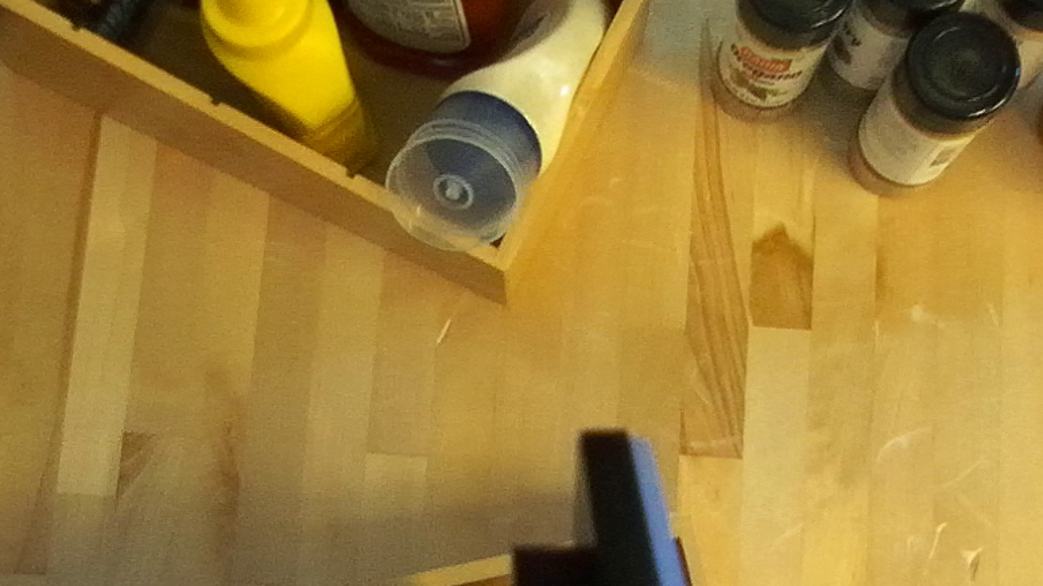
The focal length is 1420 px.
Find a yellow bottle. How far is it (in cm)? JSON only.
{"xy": [264, 10], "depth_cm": 51.6}
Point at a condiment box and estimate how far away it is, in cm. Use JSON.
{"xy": [156, 85], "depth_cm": 57.2}
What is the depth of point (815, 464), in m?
0.63
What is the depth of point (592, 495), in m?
0.13
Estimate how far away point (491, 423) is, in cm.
64.1
